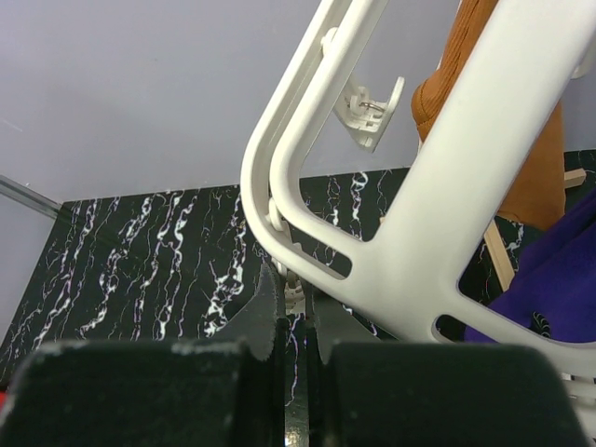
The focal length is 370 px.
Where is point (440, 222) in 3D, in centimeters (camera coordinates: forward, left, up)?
(10.7, -4.1, 0.2)

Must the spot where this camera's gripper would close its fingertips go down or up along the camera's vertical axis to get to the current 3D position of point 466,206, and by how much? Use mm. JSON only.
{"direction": "up", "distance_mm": 26}

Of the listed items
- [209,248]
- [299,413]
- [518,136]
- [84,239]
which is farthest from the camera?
[84,239]

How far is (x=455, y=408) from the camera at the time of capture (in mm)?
30

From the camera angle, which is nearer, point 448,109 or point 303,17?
point 448,109

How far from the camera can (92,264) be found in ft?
2.447

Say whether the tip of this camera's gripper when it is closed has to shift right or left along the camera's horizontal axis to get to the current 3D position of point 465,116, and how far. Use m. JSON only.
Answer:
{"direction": "right", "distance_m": 0.049}

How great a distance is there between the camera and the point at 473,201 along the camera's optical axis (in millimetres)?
105

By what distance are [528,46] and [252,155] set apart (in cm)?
8.7

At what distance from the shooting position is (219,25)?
39.0 centimetres

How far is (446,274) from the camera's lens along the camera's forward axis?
107 mm

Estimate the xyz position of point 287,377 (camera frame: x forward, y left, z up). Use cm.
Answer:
(51.3, 2.0, -21.2)

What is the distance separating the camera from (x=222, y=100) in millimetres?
493

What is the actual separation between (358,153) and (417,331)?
0.490m

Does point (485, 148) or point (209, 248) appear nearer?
point (485, 148)

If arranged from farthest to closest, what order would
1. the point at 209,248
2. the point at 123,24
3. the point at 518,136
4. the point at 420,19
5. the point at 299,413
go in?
the point at 209,248 > the point at 299,413 > the point at 123,24 > the point at 420,19 > the point at 518,136

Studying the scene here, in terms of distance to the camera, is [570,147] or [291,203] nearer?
[291,203]

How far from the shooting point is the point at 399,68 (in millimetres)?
419

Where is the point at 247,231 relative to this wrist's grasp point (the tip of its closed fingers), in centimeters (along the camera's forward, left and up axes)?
(49.7, 9.4, 1.2)

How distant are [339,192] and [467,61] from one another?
0.510 metres

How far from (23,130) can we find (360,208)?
57.9cm

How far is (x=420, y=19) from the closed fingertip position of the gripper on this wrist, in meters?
0.333

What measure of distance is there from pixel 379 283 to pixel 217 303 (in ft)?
1.743

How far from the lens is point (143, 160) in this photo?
2.158ft

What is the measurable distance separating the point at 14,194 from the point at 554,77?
0.997m

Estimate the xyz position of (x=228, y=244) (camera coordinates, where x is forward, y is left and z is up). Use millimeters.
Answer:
(649, 130, -30)

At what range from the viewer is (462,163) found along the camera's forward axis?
4.14 inches
